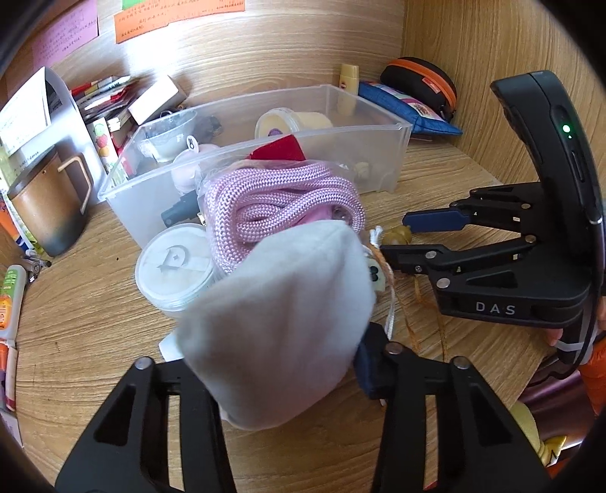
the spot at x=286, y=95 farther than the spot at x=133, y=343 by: 13.1 cm
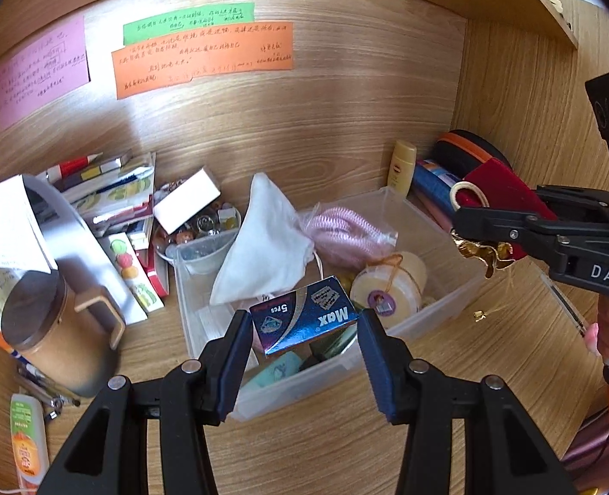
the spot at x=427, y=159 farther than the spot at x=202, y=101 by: 17.8 cm
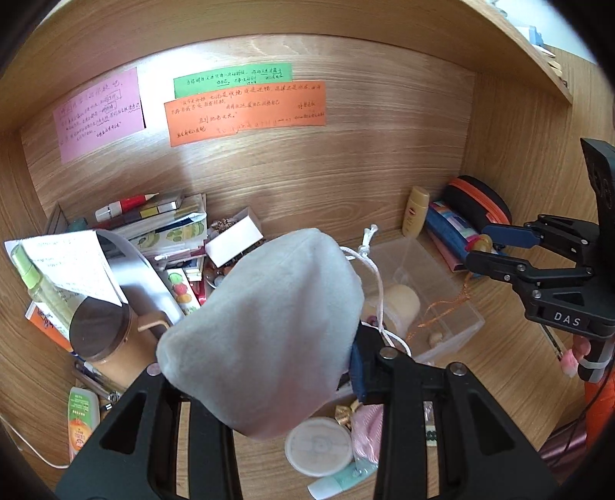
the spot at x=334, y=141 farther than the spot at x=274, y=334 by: 24.2 cm
